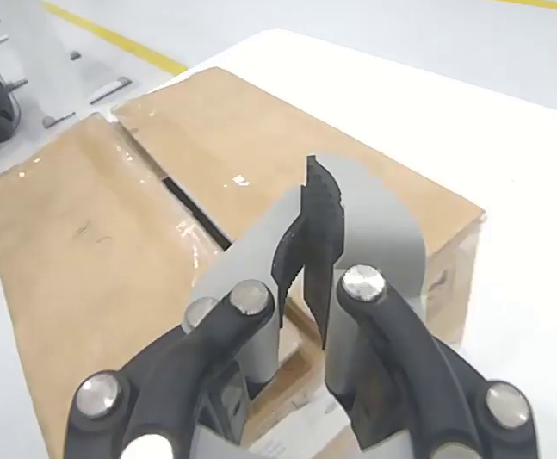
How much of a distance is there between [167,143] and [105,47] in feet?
8.855

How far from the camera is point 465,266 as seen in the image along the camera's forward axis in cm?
24.5

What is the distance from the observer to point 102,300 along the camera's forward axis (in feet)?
0.813

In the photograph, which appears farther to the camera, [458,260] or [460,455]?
[458,260]

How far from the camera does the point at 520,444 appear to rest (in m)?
0.064

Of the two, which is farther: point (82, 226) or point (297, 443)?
point (82, 226)

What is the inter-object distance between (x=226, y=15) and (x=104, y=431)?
287.7 cm

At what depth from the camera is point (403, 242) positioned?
10.1 cm

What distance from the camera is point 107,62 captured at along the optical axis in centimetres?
243.5

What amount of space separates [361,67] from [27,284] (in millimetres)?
570

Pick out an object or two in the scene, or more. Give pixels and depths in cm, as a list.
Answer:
- box (122, 196): 30.8 cm

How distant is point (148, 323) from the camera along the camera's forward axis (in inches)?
9.00

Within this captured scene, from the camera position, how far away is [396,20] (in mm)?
2055

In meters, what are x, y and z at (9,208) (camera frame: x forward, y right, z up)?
(0.330, -0.209, 0.015)

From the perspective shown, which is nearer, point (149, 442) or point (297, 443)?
point (149, 442)

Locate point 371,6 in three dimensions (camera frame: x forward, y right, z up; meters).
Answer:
(2.212, 0.503, 1.257)

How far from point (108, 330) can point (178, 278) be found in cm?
4.4

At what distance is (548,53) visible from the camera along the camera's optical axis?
1.582 meters
